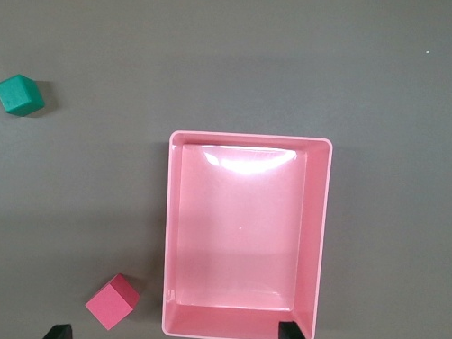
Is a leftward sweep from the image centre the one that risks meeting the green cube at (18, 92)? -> Yes
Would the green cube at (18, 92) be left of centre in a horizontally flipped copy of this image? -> No
